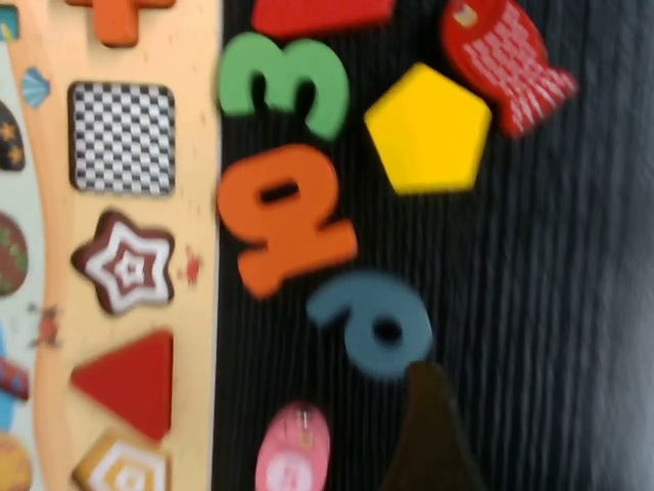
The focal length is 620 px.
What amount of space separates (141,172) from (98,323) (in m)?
0.05

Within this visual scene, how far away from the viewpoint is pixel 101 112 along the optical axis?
185 millimetres

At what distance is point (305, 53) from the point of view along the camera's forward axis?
0.17m

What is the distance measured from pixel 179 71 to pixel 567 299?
0.430ft

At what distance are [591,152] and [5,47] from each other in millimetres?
172

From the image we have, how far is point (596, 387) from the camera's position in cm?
18.4

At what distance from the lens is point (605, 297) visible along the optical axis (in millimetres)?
180

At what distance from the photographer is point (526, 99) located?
17.2cm

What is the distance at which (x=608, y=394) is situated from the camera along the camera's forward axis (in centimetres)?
18.4

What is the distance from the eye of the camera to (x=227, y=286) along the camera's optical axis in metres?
0.19

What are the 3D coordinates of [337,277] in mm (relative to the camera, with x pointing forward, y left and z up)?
(185, -2, -8)

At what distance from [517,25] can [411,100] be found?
0.112 feet

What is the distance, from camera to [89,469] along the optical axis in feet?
0.67

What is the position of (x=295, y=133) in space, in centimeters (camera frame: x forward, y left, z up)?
(18.1, 1.0, 3.4)

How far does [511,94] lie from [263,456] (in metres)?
0.13

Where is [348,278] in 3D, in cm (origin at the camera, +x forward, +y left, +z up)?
(18.5, -0.6, -0.8)

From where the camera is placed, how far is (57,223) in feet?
0.63

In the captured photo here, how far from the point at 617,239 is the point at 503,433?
0.07 meters
